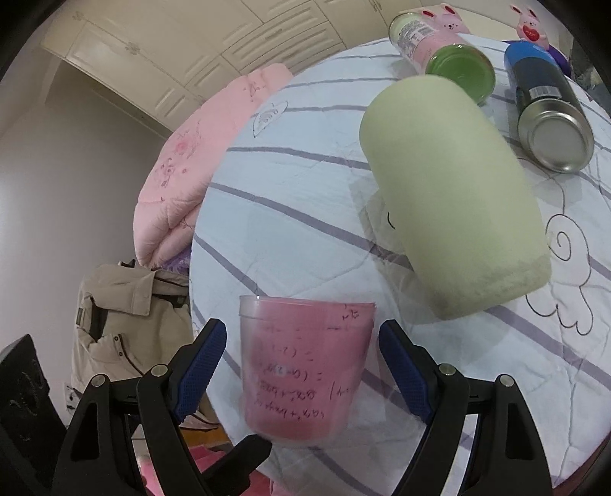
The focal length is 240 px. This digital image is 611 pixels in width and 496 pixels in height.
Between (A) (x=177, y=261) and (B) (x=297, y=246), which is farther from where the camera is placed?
(A) (x=177, y=261)

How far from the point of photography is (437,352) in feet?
0.339

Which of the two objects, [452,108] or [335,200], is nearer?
[452,108]

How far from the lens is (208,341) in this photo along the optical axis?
94mm

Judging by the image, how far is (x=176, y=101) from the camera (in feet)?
4.583

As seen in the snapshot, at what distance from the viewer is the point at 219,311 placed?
0.654ft

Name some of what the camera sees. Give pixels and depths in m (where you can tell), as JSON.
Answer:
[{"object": "green-lidded jar", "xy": [443, 50]}, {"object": "pale green cup", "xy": [455, 198], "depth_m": 0.069}, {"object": "blue can", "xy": [550, 107]}, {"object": "clear plastic cup", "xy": [306, 366]}, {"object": "beige jacket", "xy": [126, 324], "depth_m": 0.538}]

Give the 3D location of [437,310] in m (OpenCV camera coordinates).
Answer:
(0.057, 0.020, 0.086)

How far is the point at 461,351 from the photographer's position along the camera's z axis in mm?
96

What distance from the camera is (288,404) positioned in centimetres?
8.5

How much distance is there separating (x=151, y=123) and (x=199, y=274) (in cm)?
356.4

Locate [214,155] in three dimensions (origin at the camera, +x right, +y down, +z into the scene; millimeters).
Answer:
(-302, -366, 714)

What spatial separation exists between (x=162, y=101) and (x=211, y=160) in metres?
1.439

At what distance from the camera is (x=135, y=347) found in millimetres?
538

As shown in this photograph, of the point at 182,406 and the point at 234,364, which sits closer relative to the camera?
the point at 182,406

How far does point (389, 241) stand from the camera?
5.53 inches

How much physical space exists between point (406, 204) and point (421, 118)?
0.039 metres

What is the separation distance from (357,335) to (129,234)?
8.619 feet
